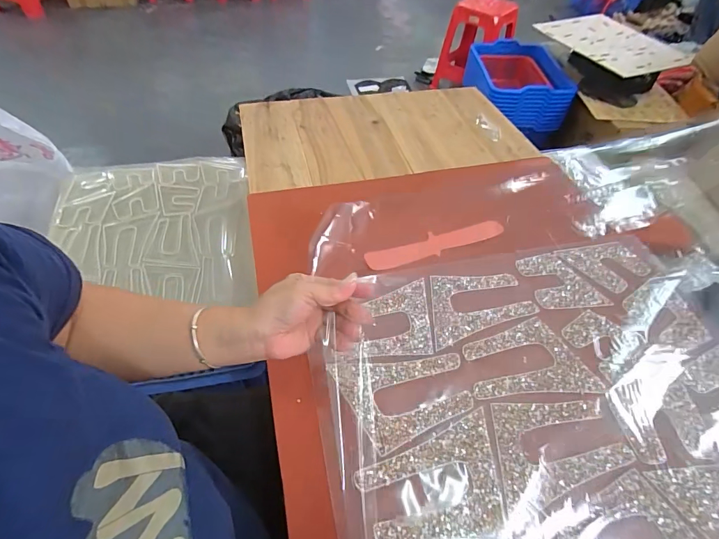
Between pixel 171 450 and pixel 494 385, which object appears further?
pixel 494 385

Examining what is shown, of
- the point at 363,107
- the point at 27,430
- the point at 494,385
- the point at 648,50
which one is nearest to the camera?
the point at 27,430

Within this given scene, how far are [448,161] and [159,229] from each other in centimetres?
67.0

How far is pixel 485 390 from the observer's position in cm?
46.1

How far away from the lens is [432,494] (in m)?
0.390

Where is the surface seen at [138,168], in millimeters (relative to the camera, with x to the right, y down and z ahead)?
(-586, -267, 1034)

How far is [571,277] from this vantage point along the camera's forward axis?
57.9 centimetres

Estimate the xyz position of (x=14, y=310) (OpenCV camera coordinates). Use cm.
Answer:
(-19.2, 2.3, 21.7)

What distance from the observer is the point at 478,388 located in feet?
1.516

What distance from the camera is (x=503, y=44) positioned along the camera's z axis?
205.3 centimetres

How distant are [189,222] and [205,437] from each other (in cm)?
57.6

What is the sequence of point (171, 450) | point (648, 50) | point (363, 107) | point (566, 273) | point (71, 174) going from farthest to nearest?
1. point (648, 50)
2. point (71, 174)
3. point (363, 107)
4. point (566, 273)
5. point (171, 450)

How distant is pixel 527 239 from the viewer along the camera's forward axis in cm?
62.6

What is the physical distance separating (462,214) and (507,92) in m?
1.485

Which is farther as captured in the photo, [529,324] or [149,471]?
[529,324]

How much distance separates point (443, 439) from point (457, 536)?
88mm

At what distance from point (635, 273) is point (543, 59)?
1.851 m

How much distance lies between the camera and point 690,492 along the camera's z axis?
0.398 metres

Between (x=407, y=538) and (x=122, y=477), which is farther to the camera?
(x=407, y=538)

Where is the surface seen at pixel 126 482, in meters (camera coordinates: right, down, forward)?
(-0.144, 0.132, 0.241)

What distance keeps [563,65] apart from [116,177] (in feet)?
6.870

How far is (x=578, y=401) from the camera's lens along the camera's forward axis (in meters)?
0.453

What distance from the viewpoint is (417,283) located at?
56.4 cm
